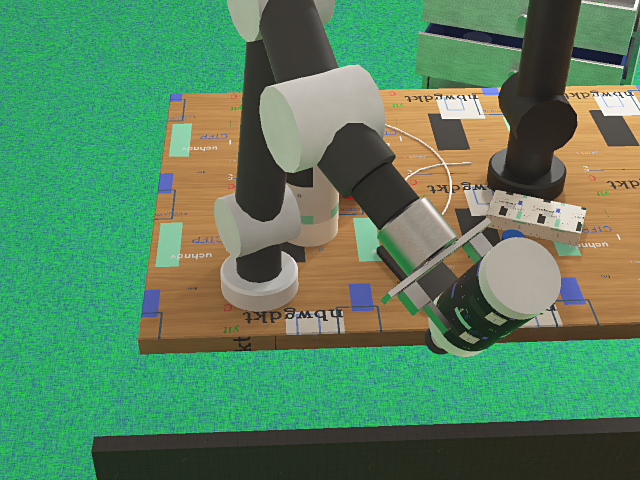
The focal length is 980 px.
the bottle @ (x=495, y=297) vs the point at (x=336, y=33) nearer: bottle @ (x=495, y=297)
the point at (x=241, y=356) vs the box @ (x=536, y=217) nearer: box @ (x=536, y=217)
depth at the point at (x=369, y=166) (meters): 0.85
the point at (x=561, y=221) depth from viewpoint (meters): 1.43
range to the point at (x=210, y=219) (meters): 1.47
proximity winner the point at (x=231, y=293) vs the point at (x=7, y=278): point at (x=231, y=293)
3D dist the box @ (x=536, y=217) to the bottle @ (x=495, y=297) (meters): 0.71
